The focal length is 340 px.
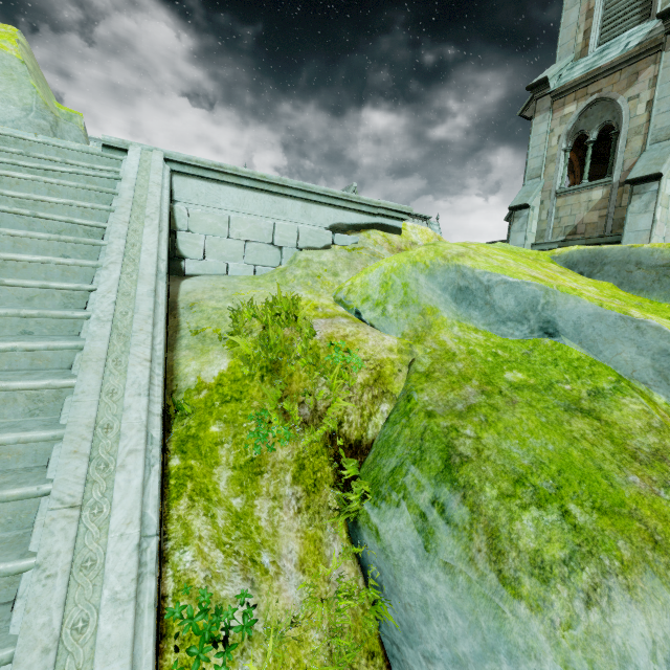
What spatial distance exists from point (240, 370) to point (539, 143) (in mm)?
16209

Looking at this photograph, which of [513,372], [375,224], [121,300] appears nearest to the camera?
[121,300]

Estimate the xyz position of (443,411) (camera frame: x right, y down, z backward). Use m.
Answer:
(1.14, 0.81, -3.54)

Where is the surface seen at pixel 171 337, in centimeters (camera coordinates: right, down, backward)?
(-204, 3, -418)

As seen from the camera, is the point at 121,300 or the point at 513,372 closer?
the point at 121,300

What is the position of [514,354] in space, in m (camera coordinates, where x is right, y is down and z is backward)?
(2.46, 0.26, -4.58)

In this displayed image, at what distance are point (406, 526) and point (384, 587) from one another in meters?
0.59

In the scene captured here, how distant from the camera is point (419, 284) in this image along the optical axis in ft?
17.4

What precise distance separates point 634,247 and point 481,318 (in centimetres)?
408

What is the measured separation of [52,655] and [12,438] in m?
1.34

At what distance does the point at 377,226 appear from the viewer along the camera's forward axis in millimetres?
7836

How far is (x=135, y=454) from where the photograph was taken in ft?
7.63

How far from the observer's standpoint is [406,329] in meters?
4.88

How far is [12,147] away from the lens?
4789mm

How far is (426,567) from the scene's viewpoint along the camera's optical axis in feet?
9.12

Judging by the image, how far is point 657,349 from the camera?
13.4 feet

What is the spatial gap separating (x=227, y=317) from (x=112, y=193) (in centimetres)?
235

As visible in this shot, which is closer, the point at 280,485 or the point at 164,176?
the point at 280,485

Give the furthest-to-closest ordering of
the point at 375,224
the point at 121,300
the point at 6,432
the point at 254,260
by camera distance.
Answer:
the point at 375,224 → the point at 254,260 → the point at 121,300 → the point at 6,432

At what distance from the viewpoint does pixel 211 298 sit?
4965 mm

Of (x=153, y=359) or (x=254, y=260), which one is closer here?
(x=153, y=359)

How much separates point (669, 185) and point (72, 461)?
608 inches

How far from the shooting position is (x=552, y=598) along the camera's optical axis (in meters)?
2.34
